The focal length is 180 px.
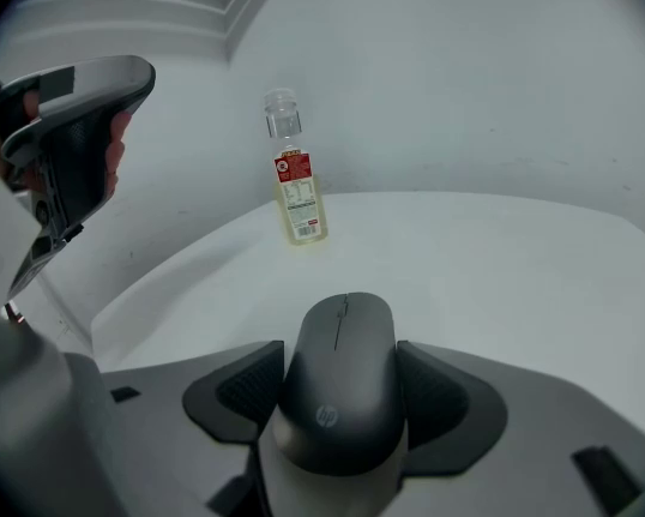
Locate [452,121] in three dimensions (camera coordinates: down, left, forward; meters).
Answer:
(-0.419, -0.388, 0.392)

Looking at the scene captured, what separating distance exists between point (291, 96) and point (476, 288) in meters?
0.30

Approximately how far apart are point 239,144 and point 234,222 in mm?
568

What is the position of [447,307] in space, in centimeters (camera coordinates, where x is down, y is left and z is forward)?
(4.2, -10.3, 12.8)

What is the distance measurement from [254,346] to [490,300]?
0.18 m

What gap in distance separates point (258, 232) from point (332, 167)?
456mm

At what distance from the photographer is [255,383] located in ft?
0.22

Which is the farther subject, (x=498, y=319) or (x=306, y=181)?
(x=306, y=181)

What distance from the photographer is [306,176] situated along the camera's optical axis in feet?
0.73

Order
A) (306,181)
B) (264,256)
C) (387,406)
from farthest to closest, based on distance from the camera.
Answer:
(264,256)
(306,181)
(387,406)

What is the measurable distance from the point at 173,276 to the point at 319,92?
72.4 centimetres

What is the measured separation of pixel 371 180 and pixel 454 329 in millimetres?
621

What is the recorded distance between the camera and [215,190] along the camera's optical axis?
73.2cm

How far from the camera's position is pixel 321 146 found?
0.64 m

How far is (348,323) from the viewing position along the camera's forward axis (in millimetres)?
91

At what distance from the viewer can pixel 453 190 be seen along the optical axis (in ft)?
1.62

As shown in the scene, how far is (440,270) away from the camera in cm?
16.8

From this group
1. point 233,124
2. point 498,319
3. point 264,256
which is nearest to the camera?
point 498,319

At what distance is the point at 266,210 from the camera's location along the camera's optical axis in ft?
1.71

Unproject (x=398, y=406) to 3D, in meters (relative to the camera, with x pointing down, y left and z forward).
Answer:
(0.070, -0.034, 0.067)

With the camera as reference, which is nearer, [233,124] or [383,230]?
[383,230]

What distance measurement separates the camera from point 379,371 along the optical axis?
0.244 ft

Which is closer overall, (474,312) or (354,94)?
(474,312)
